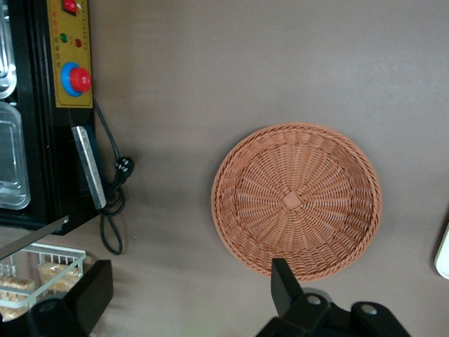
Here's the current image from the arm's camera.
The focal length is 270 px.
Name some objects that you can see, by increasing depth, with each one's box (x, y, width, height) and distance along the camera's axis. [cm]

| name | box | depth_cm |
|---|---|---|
| black machine | [0, 0, 98, 234] | 43.3 |
| clear plastic container | [0, 102, 30, 108] | 48.1 |
| round wicker basket | [212, 123, 170, 158] | 51.0 |
| black power cord | [93, 99, 41, 157] | 55.0 |
| packaged food | [38, 262, 44, 30] | 64.0 |
| white wire basket | [0, 244, 86, 67] | 67.4 |

